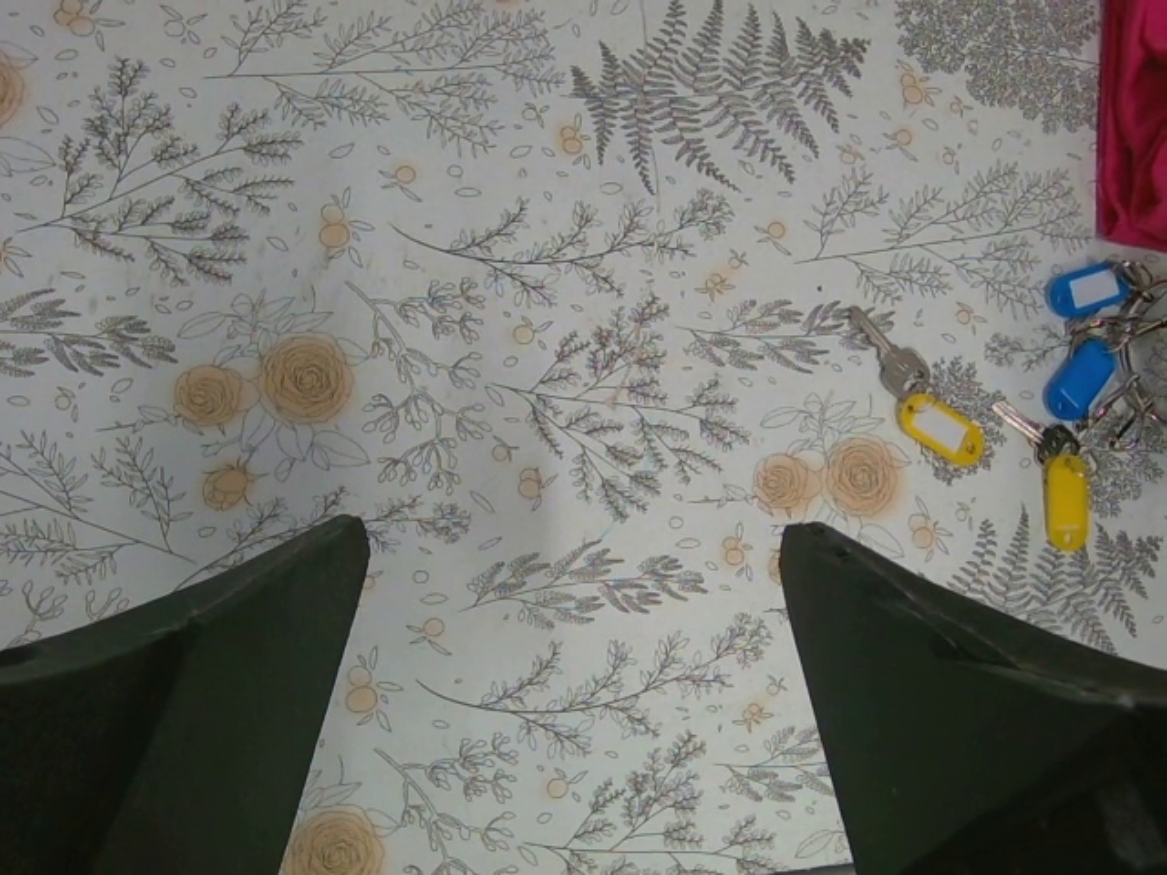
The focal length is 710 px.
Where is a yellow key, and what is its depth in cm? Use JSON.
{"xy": [925, 418], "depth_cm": 34.5}
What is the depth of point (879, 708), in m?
0.104
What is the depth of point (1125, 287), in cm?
37.1
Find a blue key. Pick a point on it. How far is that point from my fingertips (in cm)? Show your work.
Where the fingertips would meet: pixel (570, 536), depth ≈ 14.9 cm
Blue key: pixel (1071, 391), depth ≈ 35.7 cm
Ahead = object depth - fingertip depth = 35.7 - 14.9 = 20.8 cm
Right of the fingertips ≈ 25.0 cm
Down from the fingertips ≈ -4.8 cm
Total distance = √(ahead² + right² + down²) = √(20.8² + 25.0² + (-4.8)²) = 32.9 cm
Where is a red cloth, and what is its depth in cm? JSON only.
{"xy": [1133, 108], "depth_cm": 36.6}
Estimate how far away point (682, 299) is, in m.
0.335
